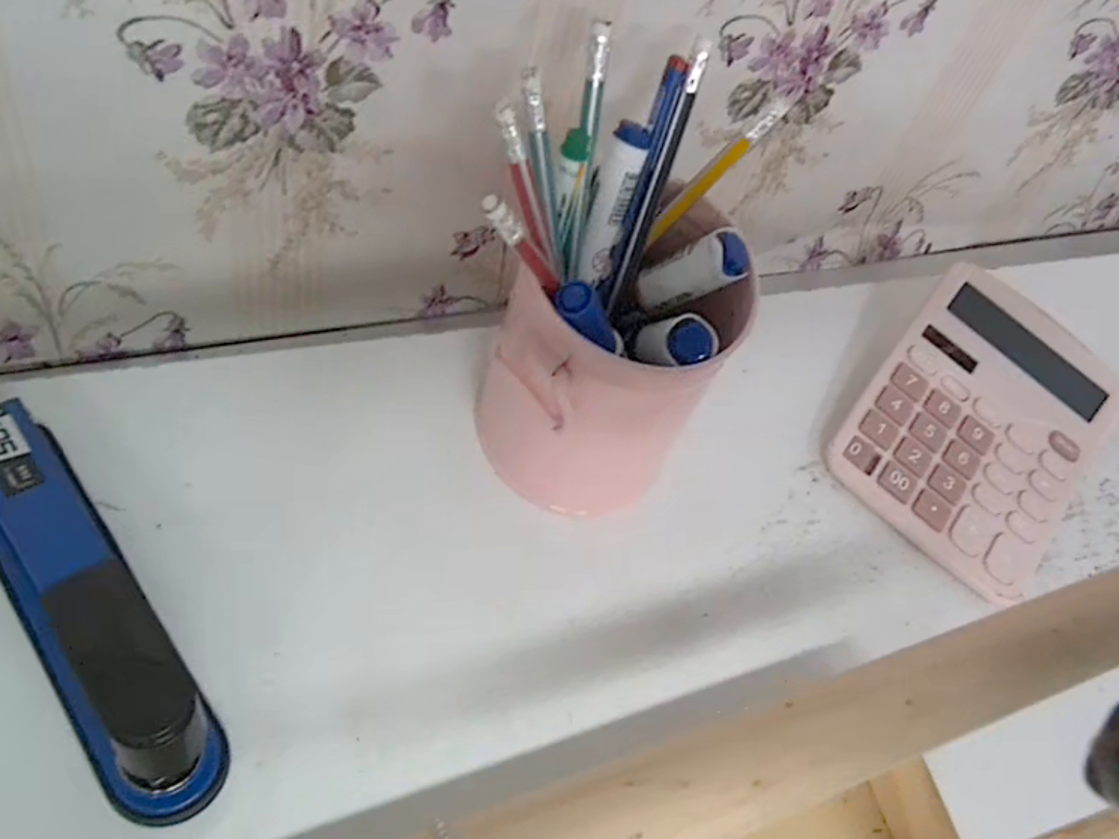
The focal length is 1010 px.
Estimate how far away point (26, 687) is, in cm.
36.0
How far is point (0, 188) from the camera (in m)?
0.361
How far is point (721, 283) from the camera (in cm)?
39.8
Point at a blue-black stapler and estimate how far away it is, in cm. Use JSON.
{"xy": [118, 674], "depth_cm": 31.8}
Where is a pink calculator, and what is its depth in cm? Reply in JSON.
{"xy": [990, 405], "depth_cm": 53.8}
